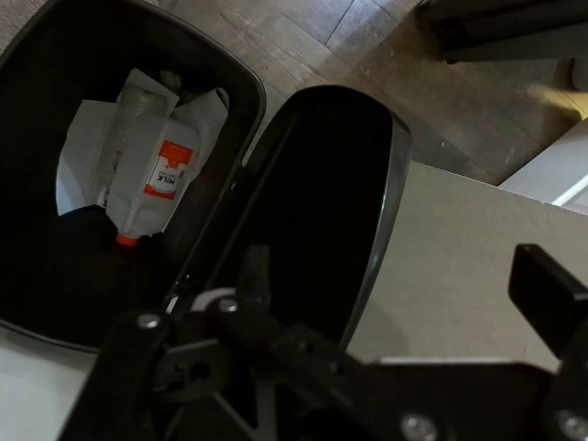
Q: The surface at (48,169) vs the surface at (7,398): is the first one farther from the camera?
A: Yes.
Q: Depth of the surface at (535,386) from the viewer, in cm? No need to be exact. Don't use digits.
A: Nine centimetres.
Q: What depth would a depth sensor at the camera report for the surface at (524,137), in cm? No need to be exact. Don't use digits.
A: One hundred twenty-eight centimetres.
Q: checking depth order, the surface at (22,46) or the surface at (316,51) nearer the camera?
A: The surface at (22,46).
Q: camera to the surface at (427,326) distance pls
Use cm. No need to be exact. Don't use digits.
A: Sixty-two centimetres.
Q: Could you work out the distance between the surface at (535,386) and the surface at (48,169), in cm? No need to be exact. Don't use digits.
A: Eighty-three centimetres.
